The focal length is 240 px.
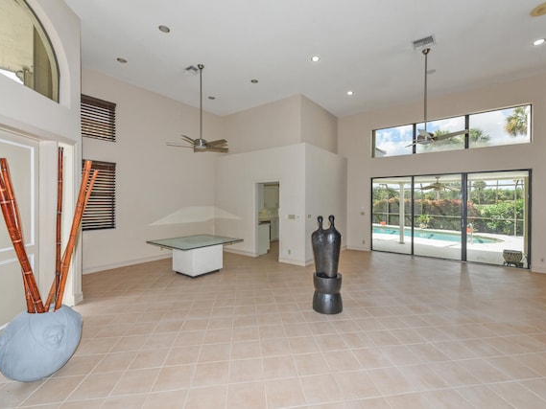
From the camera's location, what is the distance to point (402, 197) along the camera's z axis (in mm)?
6825

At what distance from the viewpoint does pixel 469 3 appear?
306cm

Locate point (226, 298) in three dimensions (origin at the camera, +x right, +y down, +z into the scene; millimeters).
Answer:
(-718, 1487, 3793)

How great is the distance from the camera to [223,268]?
5.41 m

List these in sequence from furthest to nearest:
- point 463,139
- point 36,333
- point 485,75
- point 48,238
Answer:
point 463,139
point 485,75
point 48,238
point 36,333

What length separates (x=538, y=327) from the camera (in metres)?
2.75

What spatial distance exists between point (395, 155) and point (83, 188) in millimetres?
6963

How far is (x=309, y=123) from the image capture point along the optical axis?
6272 millimetres

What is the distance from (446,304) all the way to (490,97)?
5.07 metres

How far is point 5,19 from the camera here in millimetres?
2584

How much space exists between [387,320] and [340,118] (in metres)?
6.33

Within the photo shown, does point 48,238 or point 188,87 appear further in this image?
point 188,87

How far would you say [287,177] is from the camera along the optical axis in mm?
5830

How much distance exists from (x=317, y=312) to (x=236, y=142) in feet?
18.1

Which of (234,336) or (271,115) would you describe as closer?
(234,336)

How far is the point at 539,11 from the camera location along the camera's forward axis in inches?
122

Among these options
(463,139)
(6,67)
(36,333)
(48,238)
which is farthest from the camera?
(463,139)

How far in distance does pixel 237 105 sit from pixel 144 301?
532 cm

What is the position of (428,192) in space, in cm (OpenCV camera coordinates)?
(424, -33, 632)

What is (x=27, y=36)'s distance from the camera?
2.84m

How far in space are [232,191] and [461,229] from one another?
6.12 metres

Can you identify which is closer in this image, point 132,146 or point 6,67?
point 6,67

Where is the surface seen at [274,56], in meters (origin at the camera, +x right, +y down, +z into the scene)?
(0.05, -2.74, 4.43)
